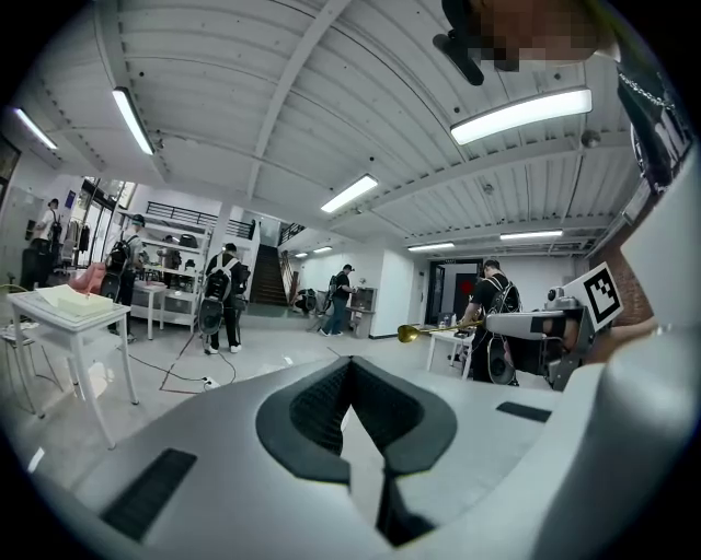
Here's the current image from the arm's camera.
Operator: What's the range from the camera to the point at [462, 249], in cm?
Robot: approximately 409.5 centimetres
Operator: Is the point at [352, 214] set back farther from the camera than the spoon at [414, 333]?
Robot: yes
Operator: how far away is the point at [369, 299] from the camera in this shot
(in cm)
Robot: approximately 421.9 centimetres
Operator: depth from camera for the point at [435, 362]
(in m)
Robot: approximately 2.756 metres
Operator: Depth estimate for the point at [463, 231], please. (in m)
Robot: approximately 3.311 metres
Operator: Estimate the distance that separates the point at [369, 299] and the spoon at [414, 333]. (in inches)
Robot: approximately 159.6 inches
